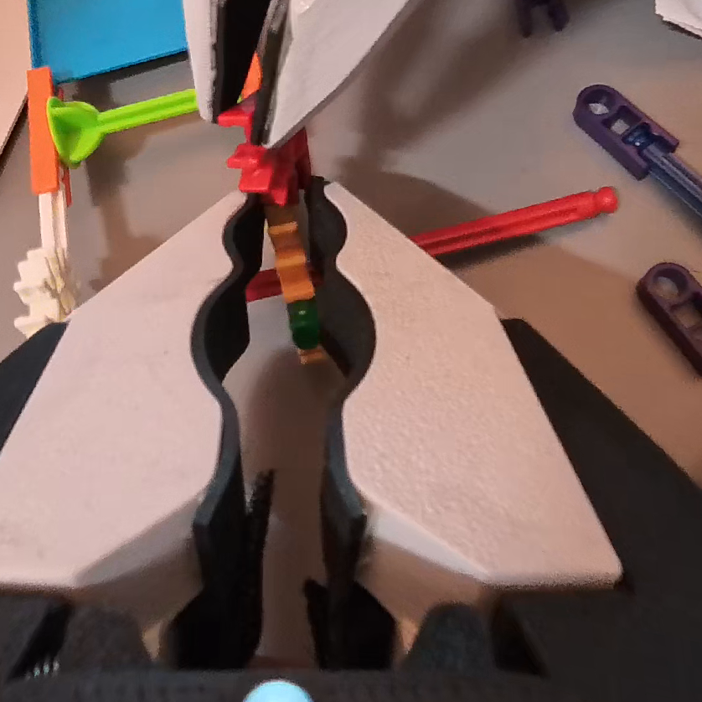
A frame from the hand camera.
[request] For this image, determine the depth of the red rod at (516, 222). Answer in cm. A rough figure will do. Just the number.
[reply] 15
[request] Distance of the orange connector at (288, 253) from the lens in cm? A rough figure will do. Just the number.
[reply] 13
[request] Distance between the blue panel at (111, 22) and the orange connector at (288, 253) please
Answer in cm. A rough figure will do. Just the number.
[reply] 9
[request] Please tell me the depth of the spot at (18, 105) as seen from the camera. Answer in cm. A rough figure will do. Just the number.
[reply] 18
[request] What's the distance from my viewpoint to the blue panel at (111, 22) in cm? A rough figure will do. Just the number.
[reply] 17
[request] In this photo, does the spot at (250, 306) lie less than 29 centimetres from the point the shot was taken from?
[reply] Yes.
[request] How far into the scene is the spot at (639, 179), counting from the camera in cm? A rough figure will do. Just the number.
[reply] 15
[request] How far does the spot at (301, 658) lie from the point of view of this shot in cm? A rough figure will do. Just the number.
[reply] 15
